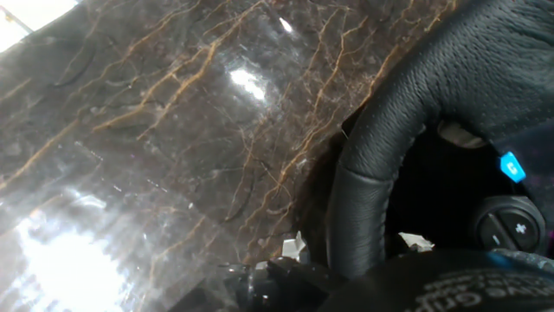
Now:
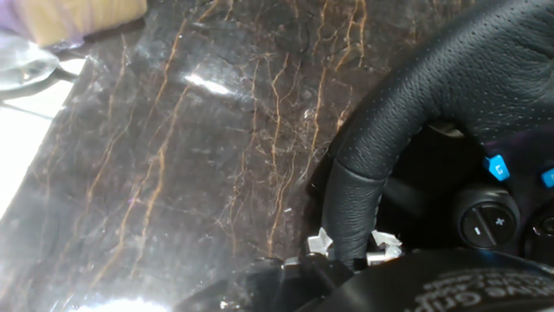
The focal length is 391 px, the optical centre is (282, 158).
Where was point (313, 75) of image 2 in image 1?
[384, 46]
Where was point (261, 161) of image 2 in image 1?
[304, 98]
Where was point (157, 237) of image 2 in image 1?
[178, 117]
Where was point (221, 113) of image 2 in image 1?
[283, 39]
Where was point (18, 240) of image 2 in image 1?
[45, 58]
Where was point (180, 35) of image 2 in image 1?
out of view
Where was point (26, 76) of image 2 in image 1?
out of view
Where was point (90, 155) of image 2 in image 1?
[146, 17]
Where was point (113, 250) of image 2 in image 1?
[132, 109]
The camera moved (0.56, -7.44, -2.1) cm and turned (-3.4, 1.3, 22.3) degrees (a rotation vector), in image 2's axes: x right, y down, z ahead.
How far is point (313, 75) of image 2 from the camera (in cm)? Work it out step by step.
In image 1: (384, 46)
Lens distortion: small
Without the rotation = (384, 46) rotated by (3.4, -1.3, -22.3) degrees = (322, -8)
Shift in y = -8 - 75 = -83 px
Pixels from centre = -8 - 158 = -166 px
Depth = (focal length · move down - pixels from centre · move ahead) / shift = (391 · (-7.44) - (-166) · (-2.1)) / (-83) = (-2909.04 - 348.6) / (-83) = -3257.64 / (-83) = 39.2 cm
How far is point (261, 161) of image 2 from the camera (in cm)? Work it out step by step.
In image 1: (304, 98)
Lens distortion: small
Without the rotation = (304, 98) rotated by (3.4, -1.3, -22.3) degrees = (266, 72)
Shift in y = 72 - 161 = -89 px
Pixels from centre = 72 - 158 = -86 px
Depth = (focal length · move down - pixels from centre · move ahead) / shift = (391 · (-7.44) - (-86) · (-2.1)) / (-89) = (-2909.04 - 180.6) / (-89) = -3089.64 / (-89) = 34.7 cm
